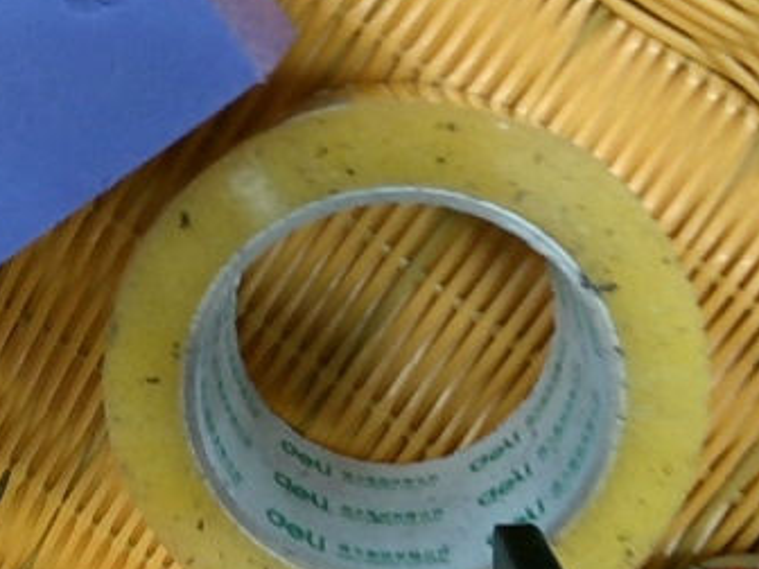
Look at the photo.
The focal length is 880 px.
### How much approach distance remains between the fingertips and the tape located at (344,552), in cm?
1.6 centimetres.

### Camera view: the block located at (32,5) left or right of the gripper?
Left.

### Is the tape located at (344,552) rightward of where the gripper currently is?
Yes.

